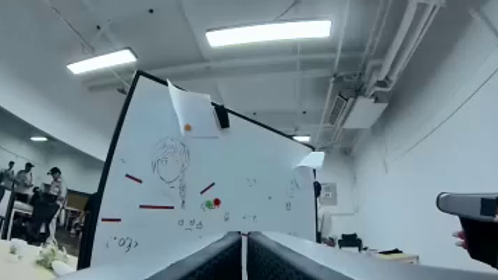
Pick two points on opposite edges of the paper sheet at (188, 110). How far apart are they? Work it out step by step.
Physical span ~ 16.2 cm
Edges: (176, 114), (210, 104)
Span in the image = sqrt((210 - 176)**2 + (114 - 104)**2) = 35 px
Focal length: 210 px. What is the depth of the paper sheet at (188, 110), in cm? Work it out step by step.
Depth = focal length * physical span / span in the image = 210 * 16.2 / 35 = 97.2 cm
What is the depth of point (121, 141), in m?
0.694
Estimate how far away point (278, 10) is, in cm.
246.3
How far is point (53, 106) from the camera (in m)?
3.376
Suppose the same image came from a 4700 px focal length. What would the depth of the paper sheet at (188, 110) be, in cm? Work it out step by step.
Depth = focal length * physical span / span in the image = 4700 * 16.2 / 35 = 2175.4 cm
